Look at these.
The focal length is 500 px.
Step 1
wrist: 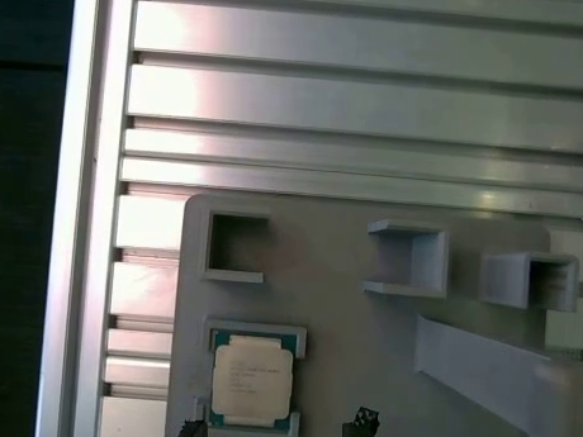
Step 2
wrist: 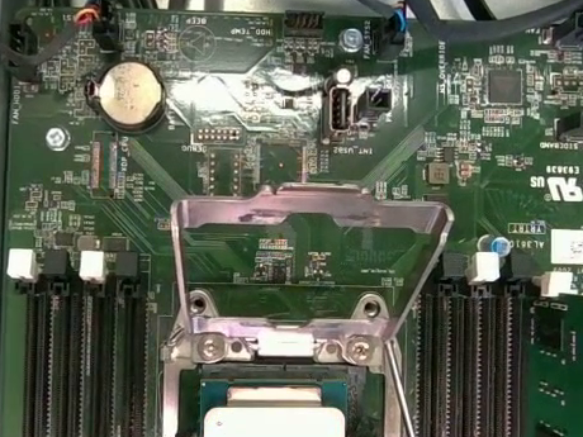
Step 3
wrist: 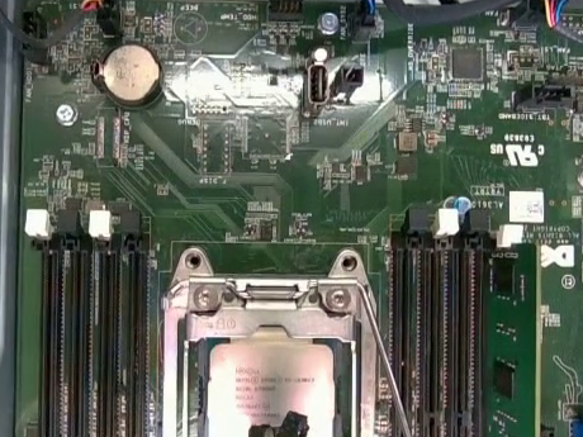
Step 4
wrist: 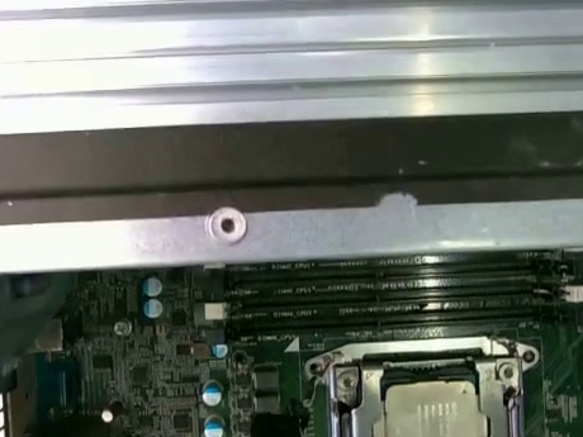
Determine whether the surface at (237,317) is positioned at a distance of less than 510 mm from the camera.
Yes
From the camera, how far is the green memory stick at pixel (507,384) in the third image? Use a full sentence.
The distance between the camera and the green memory stick at pixel (507,384) in the third image comes out to 169 mm.
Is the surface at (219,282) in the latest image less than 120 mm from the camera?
No
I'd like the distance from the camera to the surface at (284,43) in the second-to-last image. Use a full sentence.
The surface at (284,43) in the second-to-last image is at a depth of 189 mm.
